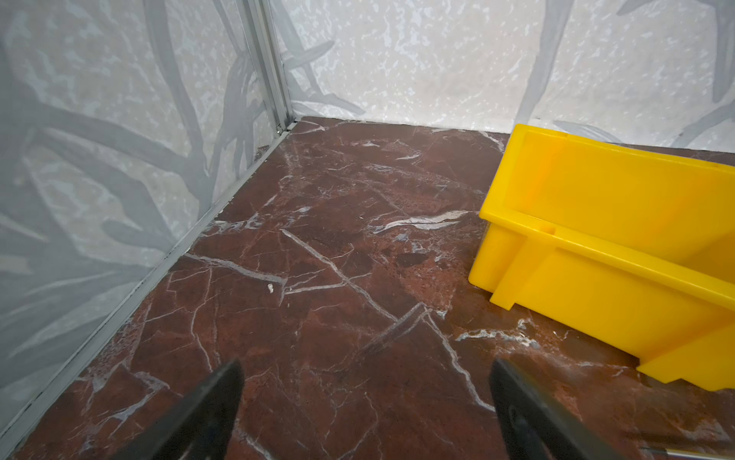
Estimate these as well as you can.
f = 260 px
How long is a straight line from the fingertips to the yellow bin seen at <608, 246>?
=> The fingertips are 5 in from the yellow bin seen at <608, 246>.
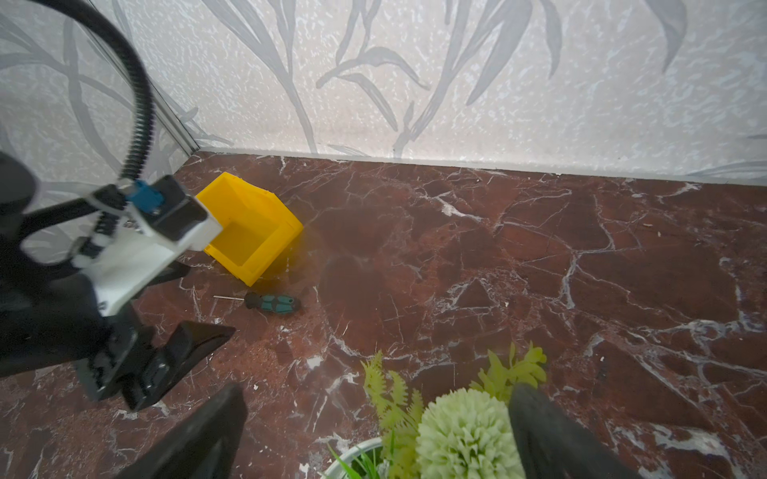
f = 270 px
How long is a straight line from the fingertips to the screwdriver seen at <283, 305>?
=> The fingertips are 12 in from the screwdriver seen at <283, 305>.
